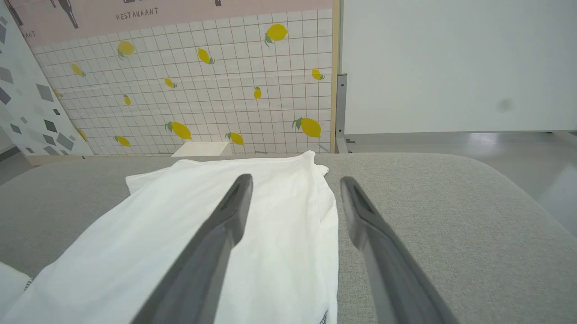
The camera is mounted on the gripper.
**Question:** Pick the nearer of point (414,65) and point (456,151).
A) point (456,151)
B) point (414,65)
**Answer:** B) point (414,65)

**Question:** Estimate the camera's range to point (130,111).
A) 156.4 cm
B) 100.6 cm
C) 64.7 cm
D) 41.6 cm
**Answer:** B) 100.6 cm

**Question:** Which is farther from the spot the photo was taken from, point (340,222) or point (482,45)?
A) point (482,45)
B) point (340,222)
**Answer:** A) point (482,45)

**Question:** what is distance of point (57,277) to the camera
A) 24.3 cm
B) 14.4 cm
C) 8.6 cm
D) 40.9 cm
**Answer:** A) 24.3 cm

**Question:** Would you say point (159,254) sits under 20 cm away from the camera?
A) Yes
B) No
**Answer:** B) No

